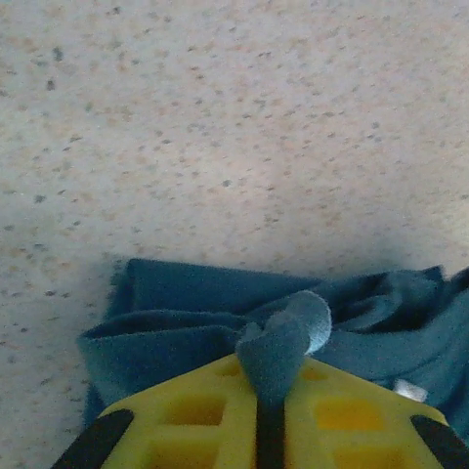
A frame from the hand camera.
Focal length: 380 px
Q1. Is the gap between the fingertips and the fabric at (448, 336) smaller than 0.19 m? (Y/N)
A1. Y

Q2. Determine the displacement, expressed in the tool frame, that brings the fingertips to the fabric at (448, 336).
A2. 0.072 m right, 0.034 m down, 0.052 m forward

